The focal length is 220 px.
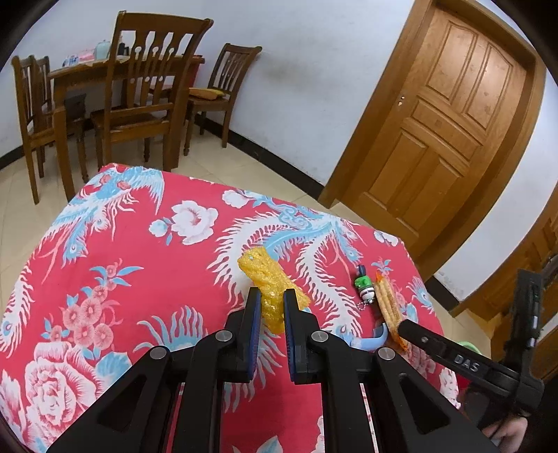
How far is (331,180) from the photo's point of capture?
138.4 cm

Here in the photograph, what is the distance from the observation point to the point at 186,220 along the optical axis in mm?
241

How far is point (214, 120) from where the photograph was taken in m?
1.717

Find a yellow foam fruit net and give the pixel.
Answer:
(270, 289)

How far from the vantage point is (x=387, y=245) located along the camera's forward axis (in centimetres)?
36.1

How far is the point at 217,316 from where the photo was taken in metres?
0.176

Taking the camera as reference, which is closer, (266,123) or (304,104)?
(304,104)

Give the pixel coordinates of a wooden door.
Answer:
[453, 105]

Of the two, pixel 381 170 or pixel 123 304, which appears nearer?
pixel 123 304

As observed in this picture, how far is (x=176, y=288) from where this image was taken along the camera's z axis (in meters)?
0.180

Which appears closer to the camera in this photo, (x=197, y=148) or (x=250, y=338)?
(x=250, y=338)

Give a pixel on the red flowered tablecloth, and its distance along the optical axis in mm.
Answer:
(139,244), 195 mm

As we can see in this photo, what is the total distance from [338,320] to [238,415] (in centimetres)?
14.1

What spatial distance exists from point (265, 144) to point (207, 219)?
1509 mm

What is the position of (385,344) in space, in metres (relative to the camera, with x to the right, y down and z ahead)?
(0.126, 0.120, 0.200)

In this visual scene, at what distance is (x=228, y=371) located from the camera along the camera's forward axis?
2.47 inches

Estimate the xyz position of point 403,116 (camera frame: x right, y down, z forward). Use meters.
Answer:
(0.856, -0.812, 1.069)

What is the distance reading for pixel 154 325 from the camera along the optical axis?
14.7cm

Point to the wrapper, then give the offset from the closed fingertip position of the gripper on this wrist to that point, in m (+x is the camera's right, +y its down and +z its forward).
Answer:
(388, 303), offset (0.130, 0.039, 0.081)

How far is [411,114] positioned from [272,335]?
1.536m
